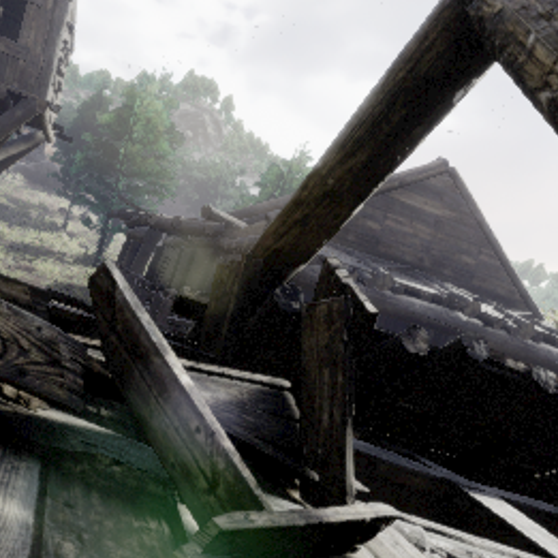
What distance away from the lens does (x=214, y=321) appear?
14.7 ft

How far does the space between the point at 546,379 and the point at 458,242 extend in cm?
1340

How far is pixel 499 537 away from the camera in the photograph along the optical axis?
5.06 meters

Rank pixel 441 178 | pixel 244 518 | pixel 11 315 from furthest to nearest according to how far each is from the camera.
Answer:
pixel 441 178 → pixel 11 315 → pixel 244 518

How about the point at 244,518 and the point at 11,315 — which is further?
the point at 11,315

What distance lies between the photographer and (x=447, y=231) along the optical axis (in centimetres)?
1952

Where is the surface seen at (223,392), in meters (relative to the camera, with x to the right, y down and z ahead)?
(-0.26, 0.52, 3.04)

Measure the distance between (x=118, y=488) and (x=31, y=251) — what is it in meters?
31.3

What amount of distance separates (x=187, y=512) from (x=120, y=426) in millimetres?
1026

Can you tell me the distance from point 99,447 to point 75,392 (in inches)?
7.7

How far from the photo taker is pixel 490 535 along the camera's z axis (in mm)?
5159

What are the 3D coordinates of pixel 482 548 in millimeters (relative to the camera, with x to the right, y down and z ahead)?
(1112, 1525, 3897)

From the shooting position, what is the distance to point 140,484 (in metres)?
2.02

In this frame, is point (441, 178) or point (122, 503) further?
point (441, 178)

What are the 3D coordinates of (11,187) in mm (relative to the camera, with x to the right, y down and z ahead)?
(-24027, -8038, 59201)

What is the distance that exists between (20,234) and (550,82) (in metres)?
36.1

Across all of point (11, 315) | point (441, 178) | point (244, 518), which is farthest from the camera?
point (441, 178)

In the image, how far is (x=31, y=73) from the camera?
16.1m

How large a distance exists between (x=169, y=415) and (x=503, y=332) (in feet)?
54.4

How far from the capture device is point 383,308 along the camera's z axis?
16.2 meters

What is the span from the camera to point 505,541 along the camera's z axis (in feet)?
16.3

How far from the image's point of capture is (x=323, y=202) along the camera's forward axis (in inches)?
204
